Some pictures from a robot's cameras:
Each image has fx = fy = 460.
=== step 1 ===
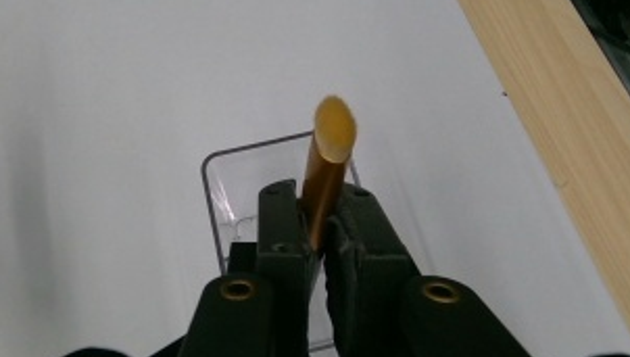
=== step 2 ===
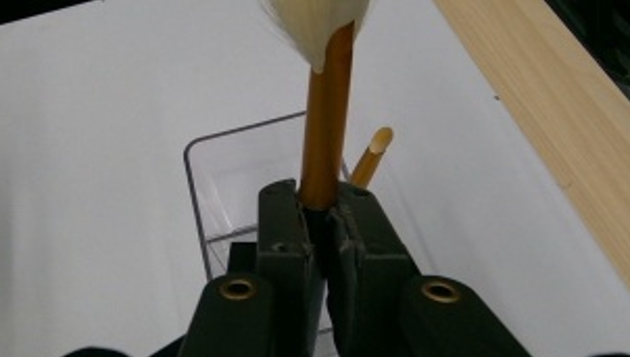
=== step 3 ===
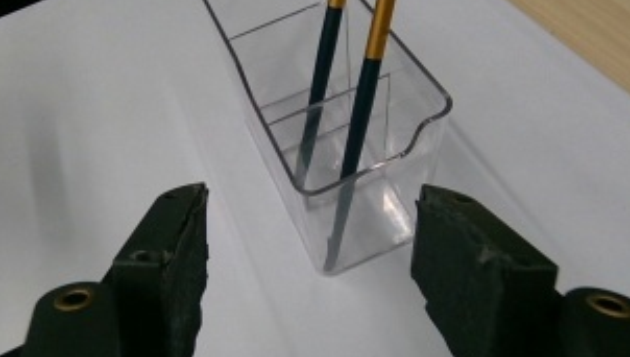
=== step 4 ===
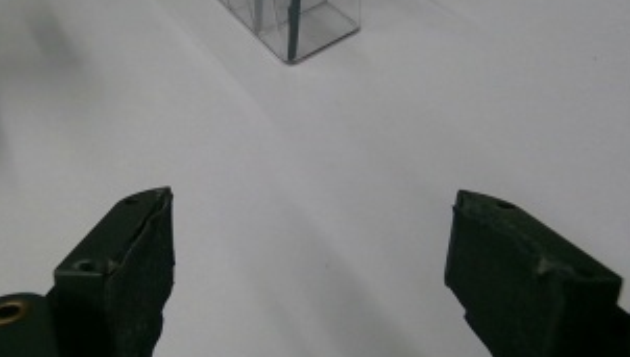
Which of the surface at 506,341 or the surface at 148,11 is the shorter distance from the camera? the surface at 506,341
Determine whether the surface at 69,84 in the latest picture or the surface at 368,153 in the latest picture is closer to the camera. the surface at 368,153 in the latest picture
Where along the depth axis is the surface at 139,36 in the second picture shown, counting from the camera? 34.8 cm
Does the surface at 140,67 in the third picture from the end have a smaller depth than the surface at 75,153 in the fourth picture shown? nope
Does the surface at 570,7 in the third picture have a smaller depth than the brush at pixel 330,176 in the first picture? nope
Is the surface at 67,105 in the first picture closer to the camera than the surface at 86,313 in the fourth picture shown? nope
